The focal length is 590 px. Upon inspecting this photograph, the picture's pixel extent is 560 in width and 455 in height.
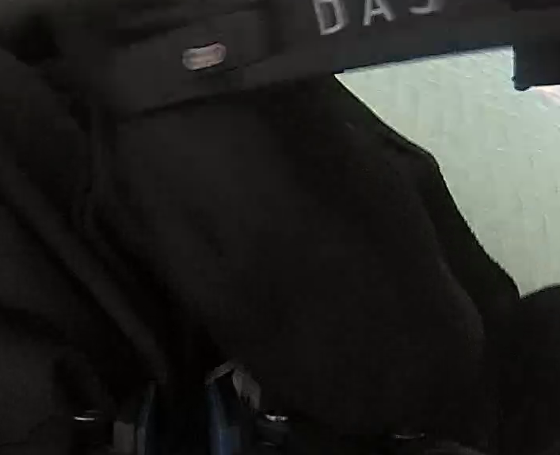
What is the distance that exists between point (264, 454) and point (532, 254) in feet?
0.70

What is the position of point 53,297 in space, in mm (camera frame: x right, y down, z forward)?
(-52, 16, 127)

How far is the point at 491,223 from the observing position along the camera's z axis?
272 mm

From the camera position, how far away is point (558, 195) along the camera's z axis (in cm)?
30.4

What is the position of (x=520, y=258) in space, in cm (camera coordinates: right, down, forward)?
(11.4, 1.3, 26.1)

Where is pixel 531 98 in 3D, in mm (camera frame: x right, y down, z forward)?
(176, -88, 375)

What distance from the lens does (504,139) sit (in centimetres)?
32.8

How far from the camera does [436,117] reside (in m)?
0.32

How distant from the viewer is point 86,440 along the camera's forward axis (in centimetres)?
9.2

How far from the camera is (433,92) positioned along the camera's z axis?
0.34m

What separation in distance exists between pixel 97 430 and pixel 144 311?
0.111 feet

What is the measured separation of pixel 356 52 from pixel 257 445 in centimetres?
6.7

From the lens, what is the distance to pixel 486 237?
26.4 centimetres

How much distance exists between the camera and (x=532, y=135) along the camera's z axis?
13.42 inches

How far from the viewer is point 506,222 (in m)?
0.28
